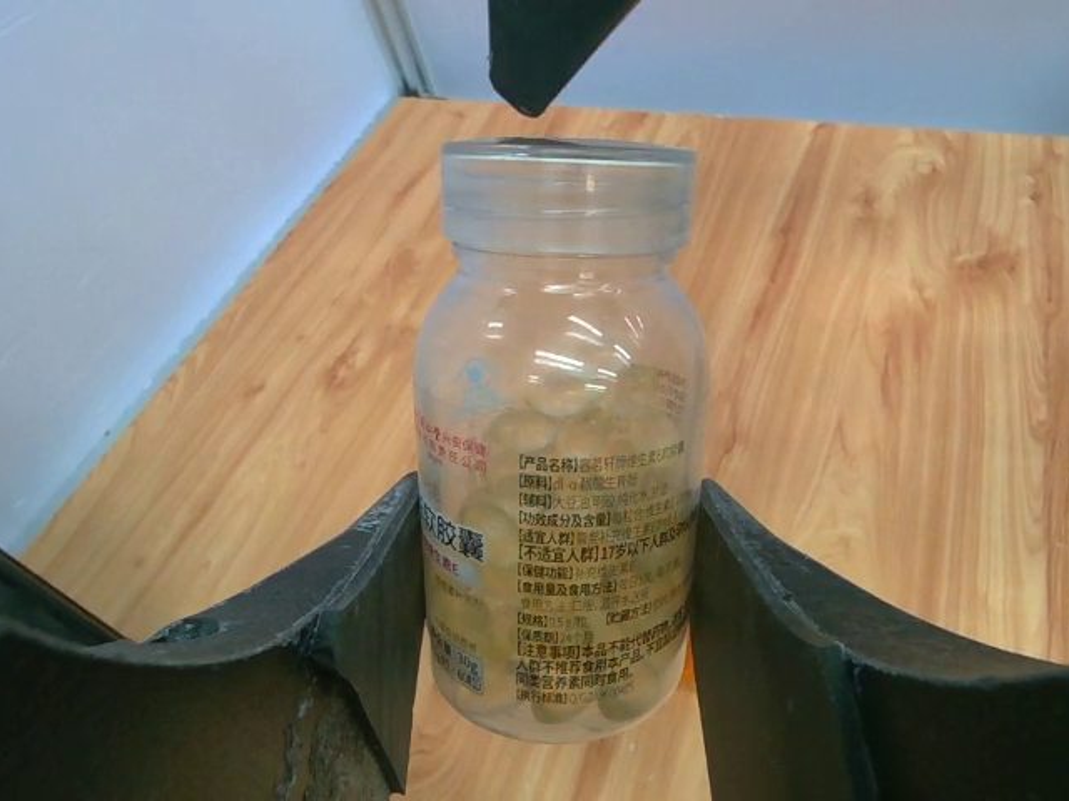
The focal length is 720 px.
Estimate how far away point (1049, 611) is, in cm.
37.0
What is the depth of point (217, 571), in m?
0.47
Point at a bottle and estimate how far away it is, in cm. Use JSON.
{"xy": [560, 443], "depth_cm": 10.1}
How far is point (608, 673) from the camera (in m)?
0.11
